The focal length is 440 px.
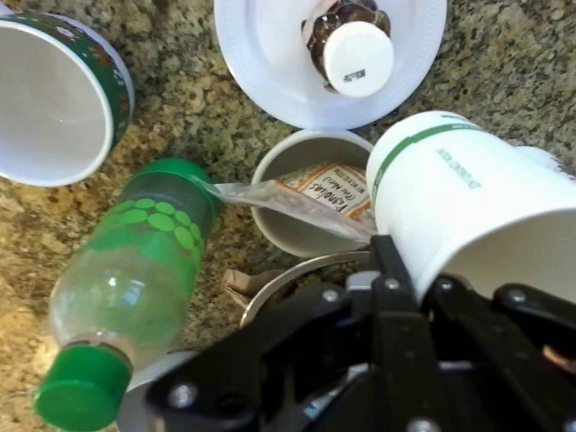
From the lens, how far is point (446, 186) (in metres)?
0.143

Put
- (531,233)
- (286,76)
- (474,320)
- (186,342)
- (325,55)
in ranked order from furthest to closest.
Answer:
(186,342)
(286,76)
(325,55)
(531,233)
(474,320)

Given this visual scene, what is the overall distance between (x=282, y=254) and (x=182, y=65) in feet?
0.729

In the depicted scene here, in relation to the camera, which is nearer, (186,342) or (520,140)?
(520,140)

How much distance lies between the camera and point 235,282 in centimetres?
51.0

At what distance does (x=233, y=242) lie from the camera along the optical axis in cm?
48.8

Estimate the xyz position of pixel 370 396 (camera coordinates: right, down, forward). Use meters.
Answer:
(0.016, 0.035, 0.086)

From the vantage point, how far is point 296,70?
15.11 inches

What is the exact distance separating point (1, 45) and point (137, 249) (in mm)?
192

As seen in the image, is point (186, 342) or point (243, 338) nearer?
point (243, 338)

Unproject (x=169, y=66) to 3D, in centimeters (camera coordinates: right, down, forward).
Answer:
(-10.3, -13.0, 39.0)

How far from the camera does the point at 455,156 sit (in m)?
0.154

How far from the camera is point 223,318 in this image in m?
0.549

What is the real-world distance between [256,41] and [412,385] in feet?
1.132

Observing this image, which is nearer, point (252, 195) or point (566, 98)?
point (252, 195)

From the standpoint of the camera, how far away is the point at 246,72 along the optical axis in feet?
1.246

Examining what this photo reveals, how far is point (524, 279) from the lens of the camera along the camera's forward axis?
18.6 centimetres

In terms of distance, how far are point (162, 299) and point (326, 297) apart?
0.641 ft

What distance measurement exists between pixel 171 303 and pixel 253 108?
0.646ft

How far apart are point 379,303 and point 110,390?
18.2 cm

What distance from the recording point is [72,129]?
401 mm

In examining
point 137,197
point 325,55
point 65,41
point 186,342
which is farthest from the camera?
point 186,342

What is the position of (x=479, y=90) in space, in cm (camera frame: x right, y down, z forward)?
(17.6, -11.5, 39.6)
